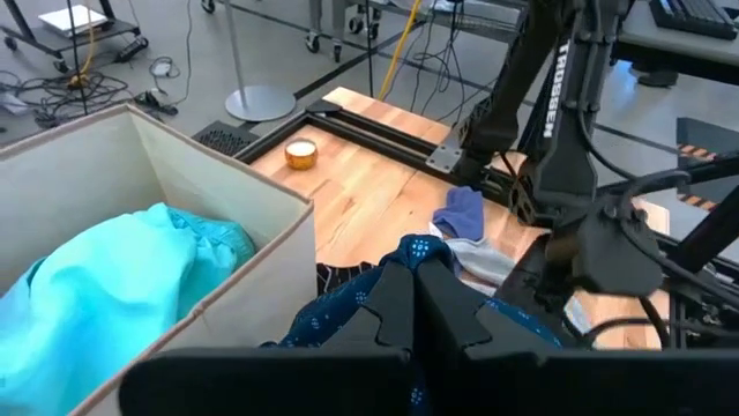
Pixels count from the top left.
[request] Which lies at a shorter distance from the camera: pixel (304, 240) or pixel (226, 96)?
[reply] pixel (304, 240)
[request] Which lies at a shorter distance from the camera: pixel (233, 395) or pixel (702, 117)?
[reply] pixel (233, 395)
[request] Which lies at a shorter distance from the camera: pixel (695, 91) or pixel (487, 156)?
[reply] pixel (487, 156)
[request] Pixel (704, 275) is how far from the camera? I need it in millimetres.
[reply] about 571 millimeters
